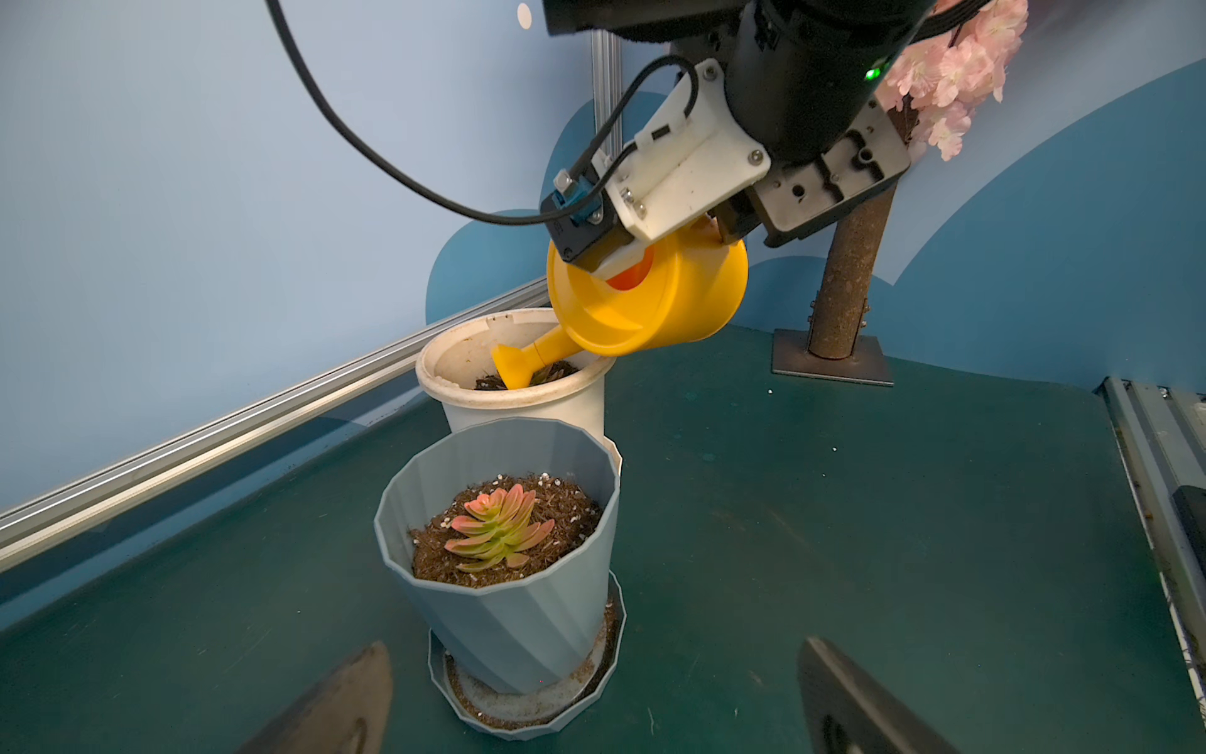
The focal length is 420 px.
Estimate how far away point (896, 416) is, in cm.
48.6
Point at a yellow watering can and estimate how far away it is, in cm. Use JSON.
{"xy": [672, 300], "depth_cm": 22.8}
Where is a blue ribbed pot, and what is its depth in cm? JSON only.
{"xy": [517, 632], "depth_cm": 20.2}
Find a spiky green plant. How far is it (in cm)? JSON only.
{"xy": [500, 532], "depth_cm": 24.5}
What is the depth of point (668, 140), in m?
0.174
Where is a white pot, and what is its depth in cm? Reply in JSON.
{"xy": [454, 359], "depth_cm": 37.6}
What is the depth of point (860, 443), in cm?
44.9
